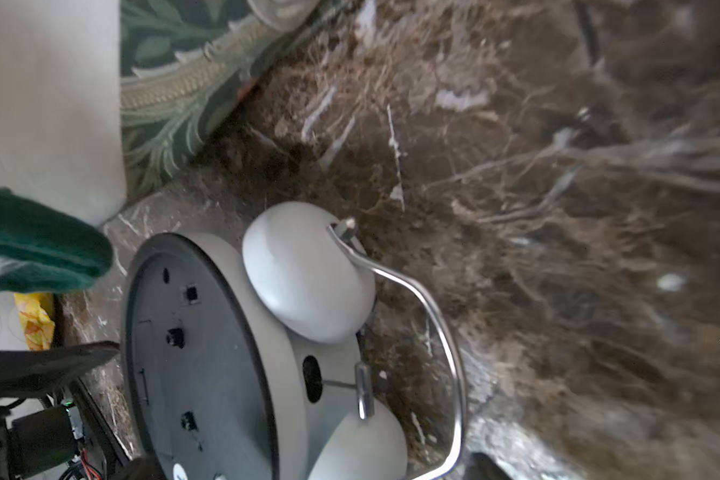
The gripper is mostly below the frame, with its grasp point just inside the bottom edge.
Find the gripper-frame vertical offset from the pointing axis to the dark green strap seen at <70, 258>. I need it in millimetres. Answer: 38 mm up
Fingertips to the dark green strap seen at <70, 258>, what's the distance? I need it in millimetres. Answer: 98 mm
